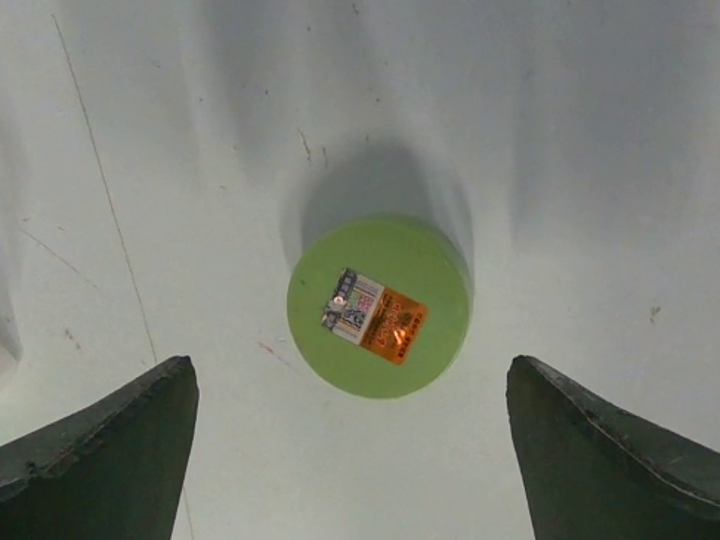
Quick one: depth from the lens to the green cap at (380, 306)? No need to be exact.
The z-distance from the camera to the green cap at (380, 306) is 17 centimeters.
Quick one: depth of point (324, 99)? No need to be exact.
The z-distance from the camera to point (324, 99) is 18 centimeters.
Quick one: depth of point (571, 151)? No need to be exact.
The z-distance from the camera to point (571, 151) is 17 centimeters.
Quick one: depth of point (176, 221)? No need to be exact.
The z-distance from the camera to point (176, 221) is 20 centimeters.
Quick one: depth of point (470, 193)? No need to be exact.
The z-distance from the camera to point (470, 193) is 17 centimeters.
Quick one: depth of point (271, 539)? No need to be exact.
The z-distance from the camera to point (271, 539) is 21 centimeters.
